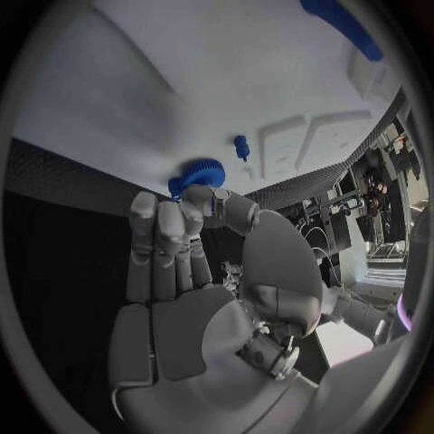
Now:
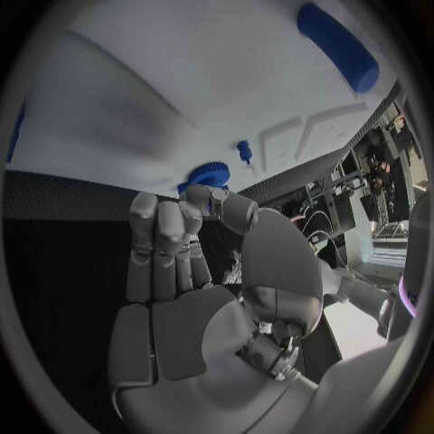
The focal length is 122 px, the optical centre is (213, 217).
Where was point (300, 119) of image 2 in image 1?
[304, 118]
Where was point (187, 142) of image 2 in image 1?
[178, 128]
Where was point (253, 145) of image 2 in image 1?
[251, 142]
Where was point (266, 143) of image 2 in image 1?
[265, 142]
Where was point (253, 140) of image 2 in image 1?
[252, 137]
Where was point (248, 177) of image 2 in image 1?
[244, 182]
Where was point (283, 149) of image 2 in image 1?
[284, 153]
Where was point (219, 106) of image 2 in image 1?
[214, 87]
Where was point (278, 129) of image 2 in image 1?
[279, 127]
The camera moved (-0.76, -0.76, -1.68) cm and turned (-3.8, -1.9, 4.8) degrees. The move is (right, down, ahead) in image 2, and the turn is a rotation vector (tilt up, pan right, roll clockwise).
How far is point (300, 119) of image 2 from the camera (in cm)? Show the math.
Match in image 1: (304, 118)
Lens distortion: too large to triangulate
Estimated depth ≈ 9.8 cm
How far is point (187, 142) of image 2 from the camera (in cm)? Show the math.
Match in image 1: (178, 128)
Lens distortion: too large to triangulate
Estimated depth ≈ 10.3 cm
